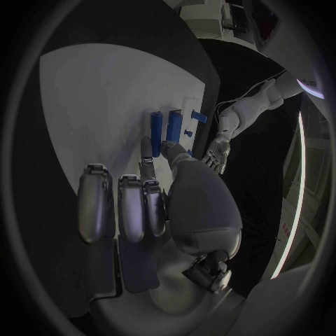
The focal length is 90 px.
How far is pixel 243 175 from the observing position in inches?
29.69

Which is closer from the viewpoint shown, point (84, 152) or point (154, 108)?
point (84, 152)

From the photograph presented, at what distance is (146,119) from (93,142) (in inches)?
3.12

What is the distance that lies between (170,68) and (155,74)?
38 millimetres

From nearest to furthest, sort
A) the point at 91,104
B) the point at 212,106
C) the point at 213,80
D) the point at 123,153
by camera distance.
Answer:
the point at 91,104, the point at 123,153, the point at 213,80, the point at 212,106

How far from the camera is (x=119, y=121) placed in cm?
10.1

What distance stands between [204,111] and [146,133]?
34.8 cm

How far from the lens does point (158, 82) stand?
0.12m

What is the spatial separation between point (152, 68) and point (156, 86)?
0.02 m

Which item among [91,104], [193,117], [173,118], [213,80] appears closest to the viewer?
[91,104]

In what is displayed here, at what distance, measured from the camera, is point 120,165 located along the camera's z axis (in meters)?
0.13

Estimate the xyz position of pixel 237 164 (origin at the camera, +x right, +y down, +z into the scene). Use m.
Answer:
(0.700, -0.028, 0.770)

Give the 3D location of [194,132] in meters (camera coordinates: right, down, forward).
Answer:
(0.111, -0.109, 0.338)

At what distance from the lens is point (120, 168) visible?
0.13m

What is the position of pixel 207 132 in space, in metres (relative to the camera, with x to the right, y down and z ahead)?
(0.283, -0.194, 0.583)

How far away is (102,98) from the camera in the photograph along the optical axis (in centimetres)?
7.3

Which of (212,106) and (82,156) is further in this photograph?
(212,106)

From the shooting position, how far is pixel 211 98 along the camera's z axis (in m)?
0.42

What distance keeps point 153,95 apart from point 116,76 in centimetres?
6.2

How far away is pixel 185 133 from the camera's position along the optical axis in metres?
0.25

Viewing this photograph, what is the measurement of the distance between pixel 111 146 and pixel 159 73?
111 millimetres

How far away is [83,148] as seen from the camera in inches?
2.93

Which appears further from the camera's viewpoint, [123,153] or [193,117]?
[193,117]
